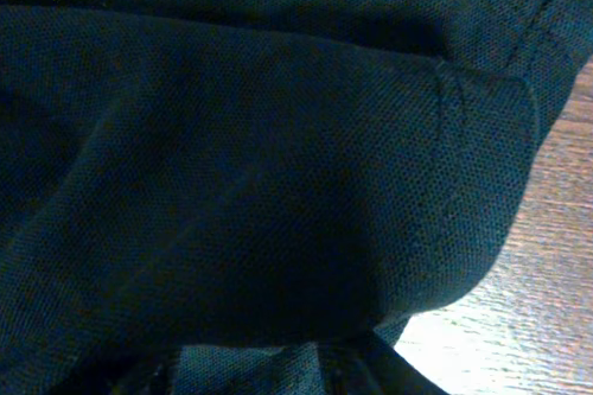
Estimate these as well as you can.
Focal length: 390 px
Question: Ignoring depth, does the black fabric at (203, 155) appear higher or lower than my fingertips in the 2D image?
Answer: higher

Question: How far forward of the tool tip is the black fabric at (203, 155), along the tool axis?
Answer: 1.1 cm

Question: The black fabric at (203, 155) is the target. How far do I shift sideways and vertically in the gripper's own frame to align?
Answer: left 1.0 cm, up 3.9 cm

